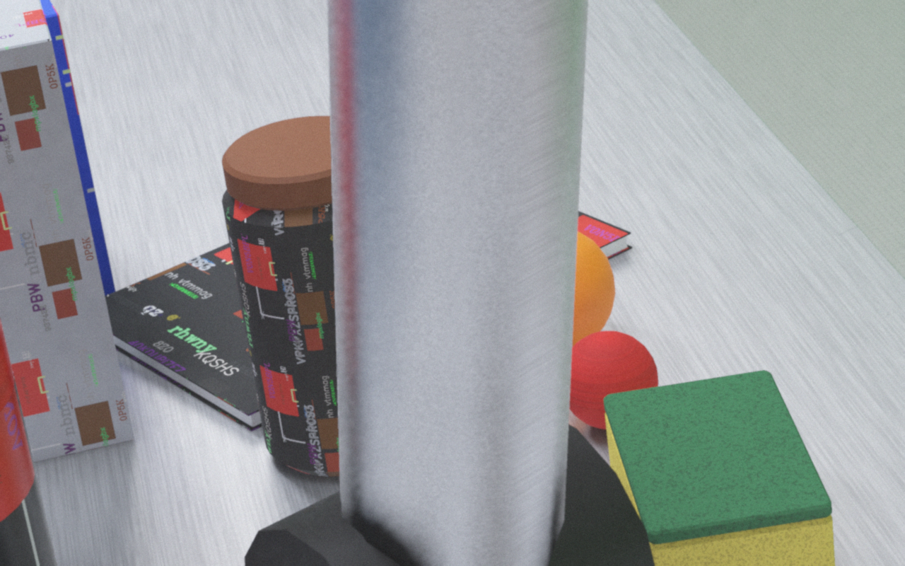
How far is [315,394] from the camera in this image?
3.336ft

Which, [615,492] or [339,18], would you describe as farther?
[615,492]

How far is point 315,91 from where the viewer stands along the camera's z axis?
4.728ft

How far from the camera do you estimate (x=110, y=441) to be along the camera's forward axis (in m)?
1.09

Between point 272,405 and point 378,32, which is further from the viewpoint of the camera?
point 272,405

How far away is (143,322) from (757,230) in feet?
1.01

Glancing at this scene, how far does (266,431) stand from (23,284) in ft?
0.41

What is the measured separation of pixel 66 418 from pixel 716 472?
1.022 ft

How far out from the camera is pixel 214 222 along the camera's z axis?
1291 mm

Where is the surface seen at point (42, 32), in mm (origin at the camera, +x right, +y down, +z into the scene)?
(-173, -105, 1011)

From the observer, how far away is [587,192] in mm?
1268

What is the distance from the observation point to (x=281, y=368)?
1.02 metres

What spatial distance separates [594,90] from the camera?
1391 mm

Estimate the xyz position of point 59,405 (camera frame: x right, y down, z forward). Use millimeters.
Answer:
(-176, 55, 1074)

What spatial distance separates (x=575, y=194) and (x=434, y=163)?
0.176 feet

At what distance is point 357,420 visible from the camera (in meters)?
0.70

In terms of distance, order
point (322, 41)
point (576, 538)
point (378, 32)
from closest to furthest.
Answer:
1. point (378, 32)
2. point (576, 538)
3. point (322, 41)
